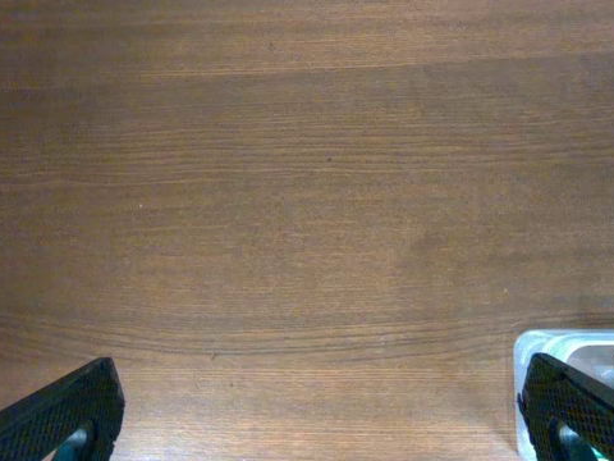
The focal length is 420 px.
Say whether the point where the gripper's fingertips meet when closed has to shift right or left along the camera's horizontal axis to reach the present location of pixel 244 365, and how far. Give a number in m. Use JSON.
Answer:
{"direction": "left", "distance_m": 0.060}

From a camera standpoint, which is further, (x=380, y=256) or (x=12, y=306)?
(x=12, y=306)

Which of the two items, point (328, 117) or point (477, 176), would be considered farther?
point (328, 117)

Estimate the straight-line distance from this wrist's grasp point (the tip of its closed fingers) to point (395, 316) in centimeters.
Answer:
28.6

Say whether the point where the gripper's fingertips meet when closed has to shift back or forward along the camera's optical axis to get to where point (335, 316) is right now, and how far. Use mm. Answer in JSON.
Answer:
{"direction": "forward", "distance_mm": 279}

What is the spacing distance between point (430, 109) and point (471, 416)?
27.7 centimetres

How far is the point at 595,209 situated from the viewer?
354 mm

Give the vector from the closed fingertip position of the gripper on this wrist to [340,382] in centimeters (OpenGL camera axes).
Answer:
(2.7, -10.1, -27.2)

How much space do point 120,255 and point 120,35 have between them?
22.8 cm

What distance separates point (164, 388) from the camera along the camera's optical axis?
38.9cm

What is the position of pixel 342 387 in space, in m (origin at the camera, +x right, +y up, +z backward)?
(0.032, -0.139, -0.367)

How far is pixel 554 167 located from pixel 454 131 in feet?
0.310

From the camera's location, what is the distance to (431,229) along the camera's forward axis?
1.218 ft

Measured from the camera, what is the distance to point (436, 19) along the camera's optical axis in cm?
39.2

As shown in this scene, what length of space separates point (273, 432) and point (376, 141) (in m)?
0.281

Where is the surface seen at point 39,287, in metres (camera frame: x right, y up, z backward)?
(-0.262, -0.056, -0.418)

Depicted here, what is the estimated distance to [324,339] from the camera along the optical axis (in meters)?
0.374

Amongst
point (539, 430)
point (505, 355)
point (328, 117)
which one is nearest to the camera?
point (539, 430)

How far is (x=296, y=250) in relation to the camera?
1.267ft

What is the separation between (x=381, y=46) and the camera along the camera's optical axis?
397 millimetres

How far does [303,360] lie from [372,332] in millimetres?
67

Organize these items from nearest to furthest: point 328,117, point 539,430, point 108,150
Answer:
point 539,430, point 328,117, point 108,150

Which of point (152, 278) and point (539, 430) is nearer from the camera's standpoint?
point (539, 430)

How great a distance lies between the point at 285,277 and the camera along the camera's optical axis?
0.385 m

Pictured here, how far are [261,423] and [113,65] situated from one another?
381 mm

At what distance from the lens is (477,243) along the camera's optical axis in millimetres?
364

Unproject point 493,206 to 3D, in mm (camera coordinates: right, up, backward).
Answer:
(168, 21, -366)
